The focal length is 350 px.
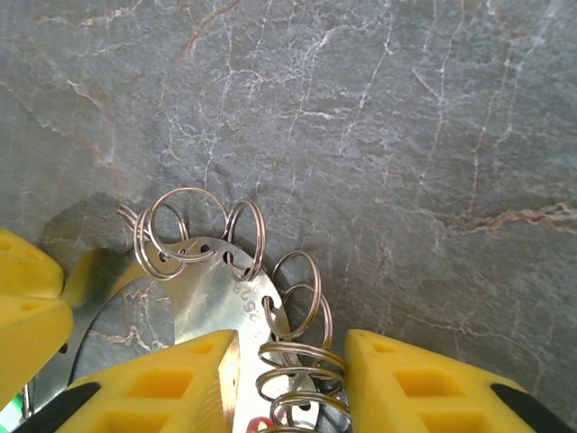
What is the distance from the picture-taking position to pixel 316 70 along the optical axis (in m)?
0.093

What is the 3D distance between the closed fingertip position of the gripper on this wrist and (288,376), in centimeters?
1.5

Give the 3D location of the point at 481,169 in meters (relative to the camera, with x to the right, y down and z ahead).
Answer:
(0.042, -0.010, 0.077)

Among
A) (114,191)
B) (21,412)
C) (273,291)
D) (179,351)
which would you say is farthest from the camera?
(21,412)

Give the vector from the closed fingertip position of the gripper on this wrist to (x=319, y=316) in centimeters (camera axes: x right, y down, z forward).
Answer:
(0.7, -0.7, 0.4)

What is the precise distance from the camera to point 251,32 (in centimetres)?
10.2

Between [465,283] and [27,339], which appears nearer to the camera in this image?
[465,283]

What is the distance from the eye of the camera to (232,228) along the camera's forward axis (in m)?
0.109

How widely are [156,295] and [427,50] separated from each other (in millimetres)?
114

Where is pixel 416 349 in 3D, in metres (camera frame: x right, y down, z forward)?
(0.027, 0.030, 0.077)

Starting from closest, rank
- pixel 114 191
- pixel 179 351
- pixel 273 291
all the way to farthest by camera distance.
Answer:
1. pixel 179 351
2. pixel 273 291
3. pixel 114 191

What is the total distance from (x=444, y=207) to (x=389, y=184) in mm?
14

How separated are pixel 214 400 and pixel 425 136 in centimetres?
7.2

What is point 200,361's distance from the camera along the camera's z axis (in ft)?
0.238

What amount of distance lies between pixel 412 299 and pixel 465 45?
0.059m

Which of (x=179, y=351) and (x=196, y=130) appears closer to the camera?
(x=179, y=351)

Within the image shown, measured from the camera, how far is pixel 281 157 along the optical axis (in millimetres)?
100

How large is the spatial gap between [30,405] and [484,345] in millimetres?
199

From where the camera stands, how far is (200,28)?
4.34 inches

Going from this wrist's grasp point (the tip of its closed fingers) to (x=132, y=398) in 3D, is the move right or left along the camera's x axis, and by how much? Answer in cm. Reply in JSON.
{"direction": "left", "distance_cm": 2.8}

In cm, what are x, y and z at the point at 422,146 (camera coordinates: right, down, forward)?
(3.1, -1.6, 8.3)

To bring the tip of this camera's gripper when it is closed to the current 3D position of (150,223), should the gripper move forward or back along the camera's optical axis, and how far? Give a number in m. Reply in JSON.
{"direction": "forward", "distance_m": 0.030}

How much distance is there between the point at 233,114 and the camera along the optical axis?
0.349 ft

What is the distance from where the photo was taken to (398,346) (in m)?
0.078

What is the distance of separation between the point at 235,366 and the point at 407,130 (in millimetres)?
71

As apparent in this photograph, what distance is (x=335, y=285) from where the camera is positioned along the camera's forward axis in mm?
94

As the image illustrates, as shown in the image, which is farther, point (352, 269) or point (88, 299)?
point (88, 299)
